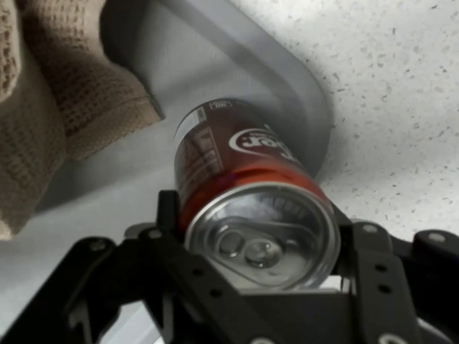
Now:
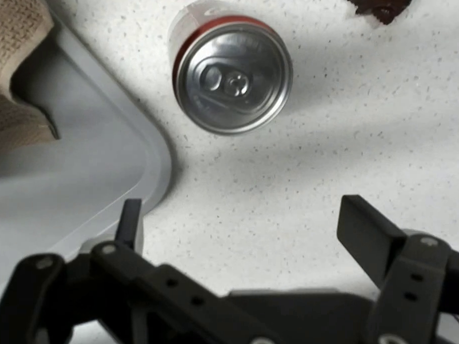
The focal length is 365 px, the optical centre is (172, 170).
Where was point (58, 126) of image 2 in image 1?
[160, 100]
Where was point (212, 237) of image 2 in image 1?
[388, 217]
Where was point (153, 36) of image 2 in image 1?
out of view
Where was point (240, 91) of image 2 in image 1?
out of view
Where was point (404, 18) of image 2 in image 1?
out of view
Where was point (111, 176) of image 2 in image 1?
hidden
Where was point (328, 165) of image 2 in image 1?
out of view
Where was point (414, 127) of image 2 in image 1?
out of view
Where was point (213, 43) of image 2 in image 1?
out of view
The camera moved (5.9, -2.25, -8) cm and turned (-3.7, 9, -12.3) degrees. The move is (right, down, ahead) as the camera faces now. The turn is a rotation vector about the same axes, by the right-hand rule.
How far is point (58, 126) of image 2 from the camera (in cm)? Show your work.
Same point in image 1: (160, 100)
Lens distortion: small
With the camera's turn undone = (160, 100) rotated by (3.7, -9, 12.3) degrees = (120, 67)
Disparity in x = 120 - 58 = 62 px
Pixels from centre = 120 - 172 = -52 px
Depth = (focal length × move right - pixels from centre × move ahead) / disparity = (365 × 5.9 - (-52) × (-8)) / 62 = (2153.5 - 416) / 62 = 1737.5 / 62 = 28.0 cm
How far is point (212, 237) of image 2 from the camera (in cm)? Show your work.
Same point in image 1: (388, 217)
Lens distortion: small
With the camera's turn undone = (388, 217) rotated by (3.7, -9, 12.3) degrees = (304, 226)
Disparity in x = 304 - 212 = 92 px
Pixels from centre = 304 - 172 = 132 px
Depth = (focal length × move right - pixels from centre × move ahead) / disparity = (365 × 5.9 - 132 × (-8)) / 92 = (2153.5 - (-1056)) / 92 = 3209.5 / 92 = 34.9 cm
